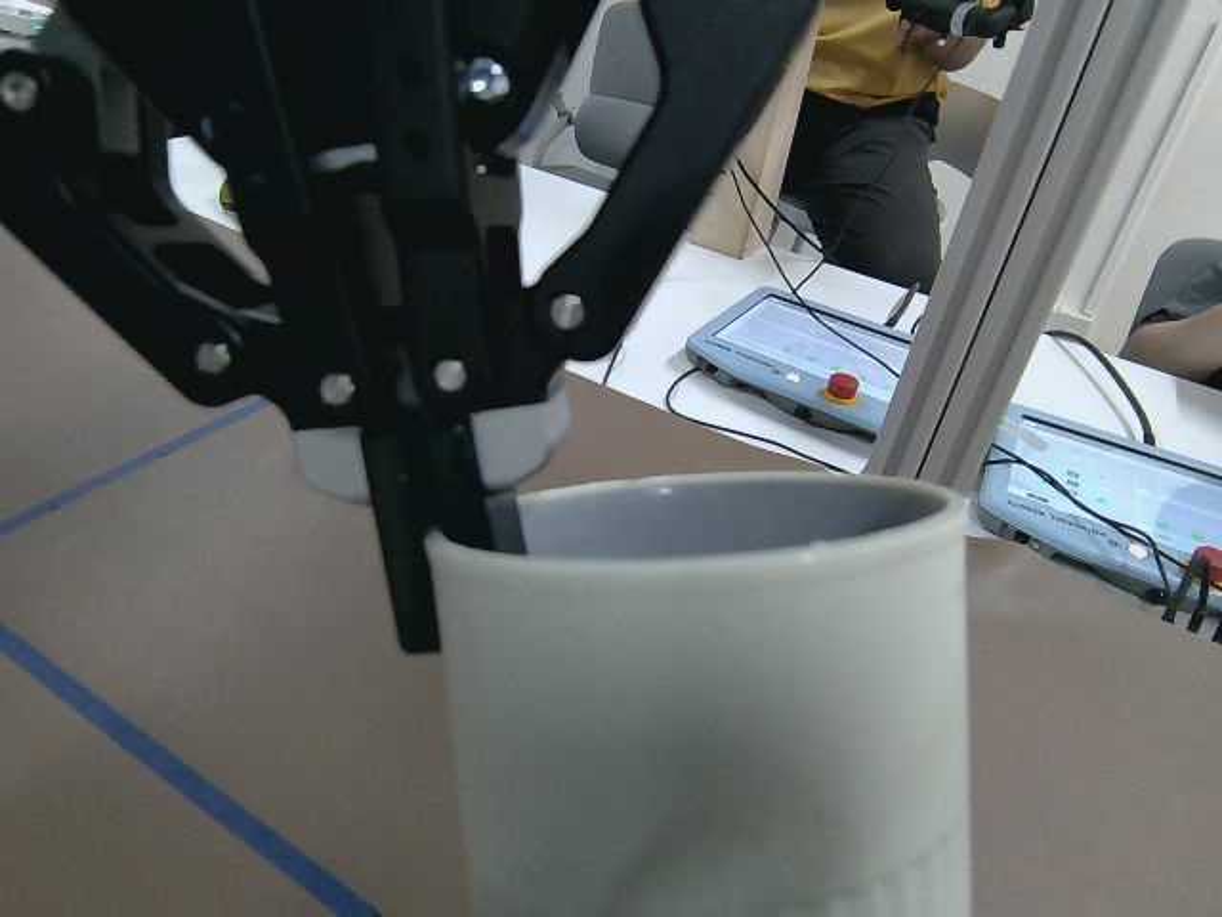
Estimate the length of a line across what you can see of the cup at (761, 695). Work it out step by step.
True size ≈ 7.8 cm
Endpoints: (449, 699), (964, 693)
Size in the image = sqrt((964 - 449)^2 + (699 - 693)^2) = 515 px
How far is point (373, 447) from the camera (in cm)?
13.9
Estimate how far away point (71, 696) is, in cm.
39.0
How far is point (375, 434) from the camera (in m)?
0.138
